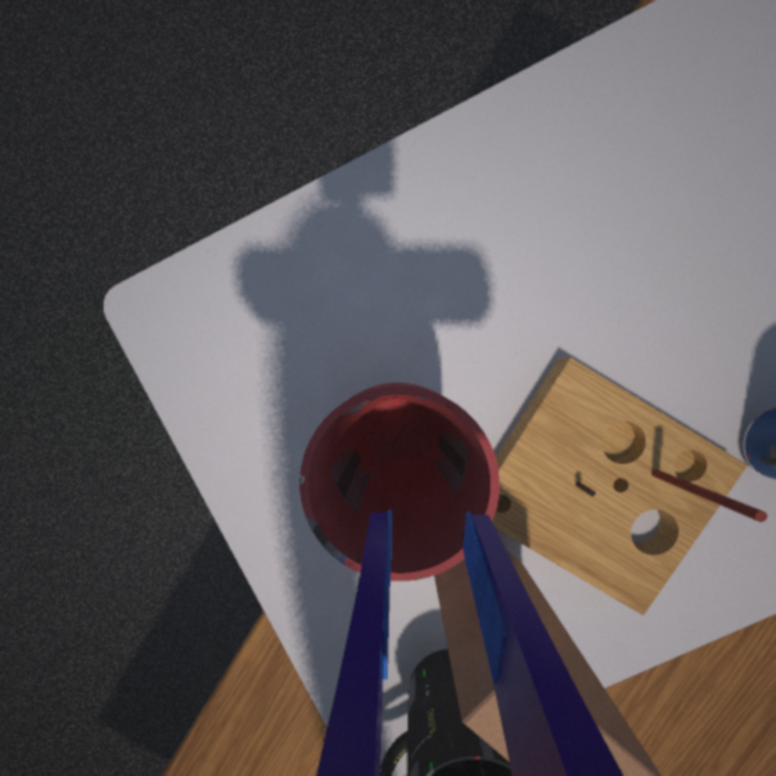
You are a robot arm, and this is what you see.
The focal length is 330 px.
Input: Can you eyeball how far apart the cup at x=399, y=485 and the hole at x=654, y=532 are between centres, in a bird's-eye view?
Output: 0.196 m
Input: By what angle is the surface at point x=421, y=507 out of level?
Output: 85 deg
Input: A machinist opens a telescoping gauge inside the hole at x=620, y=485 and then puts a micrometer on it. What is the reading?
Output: 0.011 m
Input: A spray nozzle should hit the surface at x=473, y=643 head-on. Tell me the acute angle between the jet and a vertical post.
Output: 90 deg
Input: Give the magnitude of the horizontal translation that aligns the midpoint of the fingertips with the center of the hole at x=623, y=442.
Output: 0.150 m
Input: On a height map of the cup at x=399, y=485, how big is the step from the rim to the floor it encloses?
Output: 0.113 m
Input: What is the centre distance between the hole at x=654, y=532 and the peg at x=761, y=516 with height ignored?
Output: 0.043 m
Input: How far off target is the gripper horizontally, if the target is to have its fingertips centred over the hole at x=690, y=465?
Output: 0.197 m
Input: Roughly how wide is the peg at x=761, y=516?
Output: 0.006 m
